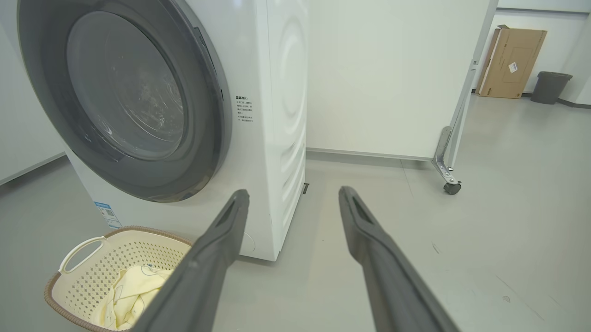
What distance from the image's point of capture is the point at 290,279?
60.8 cm

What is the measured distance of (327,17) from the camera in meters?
0.861

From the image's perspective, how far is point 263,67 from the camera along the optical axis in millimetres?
383

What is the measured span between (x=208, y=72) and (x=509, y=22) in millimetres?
3351

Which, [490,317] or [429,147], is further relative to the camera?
[429,147]

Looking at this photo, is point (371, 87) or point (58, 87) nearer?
point (58, 87)

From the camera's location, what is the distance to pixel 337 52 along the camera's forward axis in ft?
2.995

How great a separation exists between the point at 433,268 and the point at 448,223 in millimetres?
223

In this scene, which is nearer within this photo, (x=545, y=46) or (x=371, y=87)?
(x=371, y=87)

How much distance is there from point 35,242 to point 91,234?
0.594ft

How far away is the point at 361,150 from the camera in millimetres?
1099

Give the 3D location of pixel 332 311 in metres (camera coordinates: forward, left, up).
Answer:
(0.534, -0.090, -0.343)

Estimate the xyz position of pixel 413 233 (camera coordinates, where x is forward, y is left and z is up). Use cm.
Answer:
(74.9, -39.1, -22.3)

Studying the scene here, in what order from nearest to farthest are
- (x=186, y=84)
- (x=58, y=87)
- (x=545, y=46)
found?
(x=186, y=84) < (x=58, y=87) < (x=545, y=46)

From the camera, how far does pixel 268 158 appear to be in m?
0.461

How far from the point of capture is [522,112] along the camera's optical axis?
1.930 m

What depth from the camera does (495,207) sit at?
847 millimetres

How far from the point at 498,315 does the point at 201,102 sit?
78.9 centimetres

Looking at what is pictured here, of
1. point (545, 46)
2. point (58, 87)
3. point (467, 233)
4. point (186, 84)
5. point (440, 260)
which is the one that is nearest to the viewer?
point (186, 84)

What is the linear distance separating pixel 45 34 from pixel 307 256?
0.778m

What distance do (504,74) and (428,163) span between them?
2166mm

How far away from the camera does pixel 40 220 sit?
815 millimetres

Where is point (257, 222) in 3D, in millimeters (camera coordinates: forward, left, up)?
(552, 87, -138)
